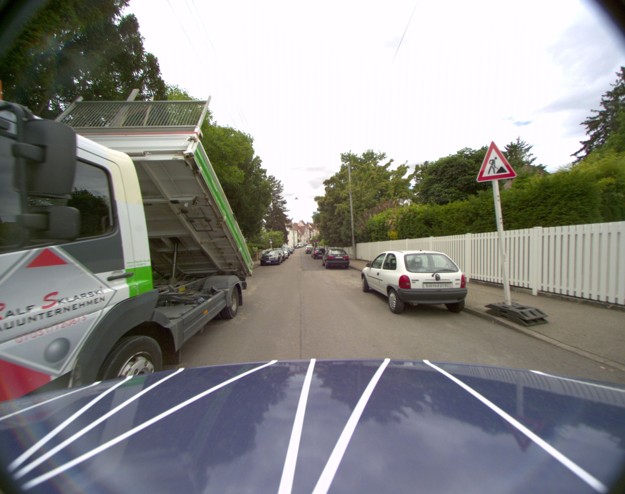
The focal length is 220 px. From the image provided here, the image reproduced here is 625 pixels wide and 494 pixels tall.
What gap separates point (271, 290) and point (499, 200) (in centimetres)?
884

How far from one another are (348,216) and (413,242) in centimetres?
1340

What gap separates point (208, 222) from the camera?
417 centimetres

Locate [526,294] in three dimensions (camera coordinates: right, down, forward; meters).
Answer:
(5.56, 1.17, 5.74)

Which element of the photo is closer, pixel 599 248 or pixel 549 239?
pixel 599 248

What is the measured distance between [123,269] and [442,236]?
10.7 m

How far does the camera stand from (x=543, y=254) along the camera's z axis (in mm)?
5195

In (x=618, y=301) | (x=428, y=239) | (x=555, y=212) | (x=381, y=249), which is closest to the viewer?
(x=618, y=301)

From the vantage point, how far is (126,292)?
6.62 ft

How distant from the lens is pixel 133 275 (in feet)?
6.92

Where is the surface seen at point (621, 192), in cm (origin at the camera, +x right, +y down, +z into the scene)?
(3231, -595, 2301)

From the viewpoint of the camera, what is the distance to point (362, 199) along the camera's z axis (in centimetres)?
2066

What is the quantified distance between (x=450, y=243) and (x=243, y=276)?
755 centimetres

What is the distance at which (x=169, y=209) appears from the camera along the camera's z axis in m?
3.64

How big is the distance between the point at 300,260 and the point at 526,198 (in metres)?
22.0

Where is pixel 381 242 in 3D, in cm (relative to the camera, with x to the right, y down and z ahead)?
(494, -49, 1593)

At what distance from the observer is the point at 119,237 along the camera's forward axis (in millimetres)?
2023

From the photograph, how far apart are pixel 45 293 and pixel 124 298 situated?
0.63 m

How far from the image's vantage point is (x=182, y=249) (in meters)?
4.84

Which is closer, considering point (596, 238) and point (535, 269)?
point (596, 238)

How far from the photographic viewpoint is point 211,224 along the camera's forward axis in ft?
13.7

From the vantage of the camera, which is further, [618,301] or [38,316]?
[618,301]

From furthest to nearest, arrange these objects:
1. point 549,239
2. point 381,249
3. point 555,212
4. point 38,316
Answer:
point 381,249 > point 555,212 > point 549,239 > point 38,316
